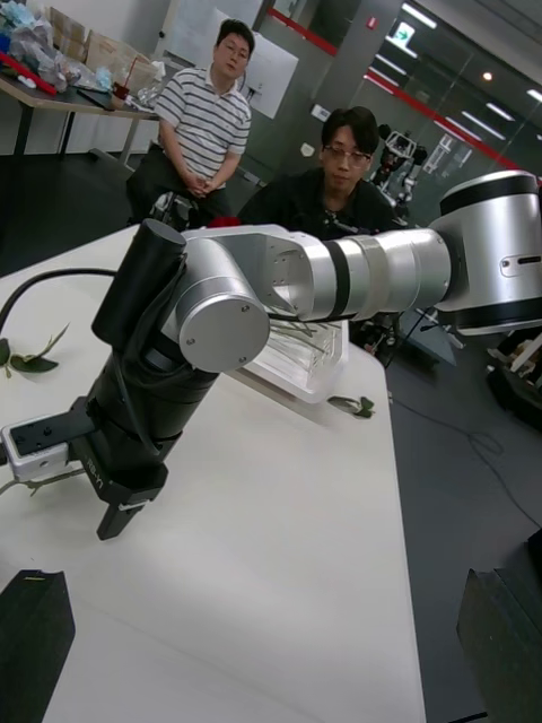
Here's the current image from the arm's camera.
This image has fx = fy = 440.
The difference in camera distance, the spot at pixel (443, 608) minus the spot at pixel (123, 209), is -4.8 ft.
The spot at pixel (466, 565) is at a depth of 6.3 ft.
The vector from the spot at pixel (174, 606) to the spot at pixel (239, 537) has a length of 0.4 ft.
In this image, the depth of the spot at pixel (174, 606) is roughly 1.4 ft.
